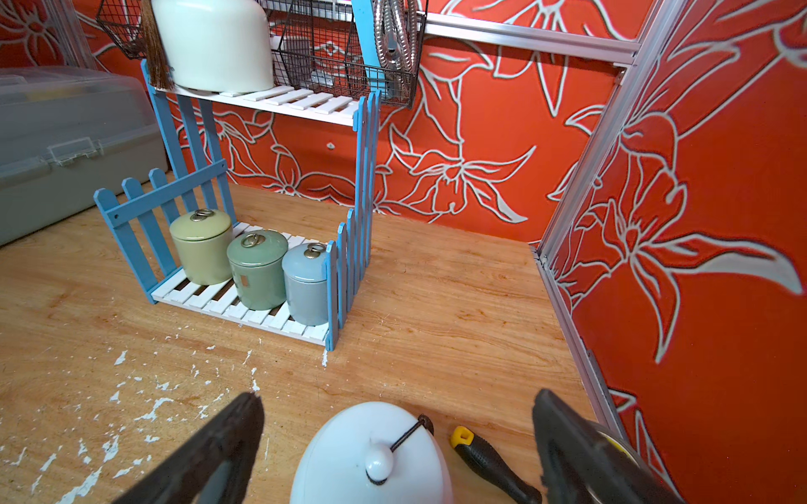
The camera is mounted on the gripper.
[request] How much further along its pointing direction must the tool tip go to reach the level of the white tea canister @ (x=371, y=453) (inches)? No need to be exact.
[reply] 2 inches
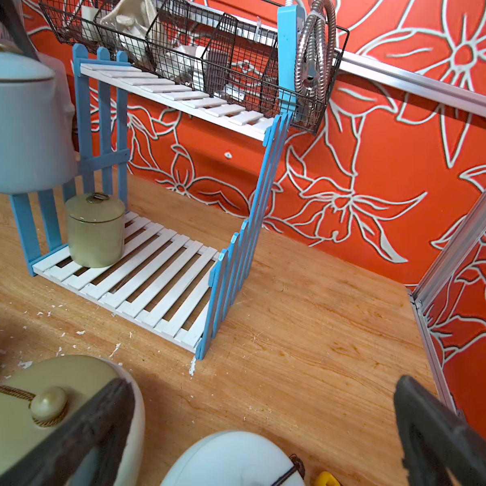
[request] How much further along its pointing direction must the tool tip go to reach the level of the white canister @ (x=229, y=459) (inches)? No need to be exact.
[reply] 2 inches
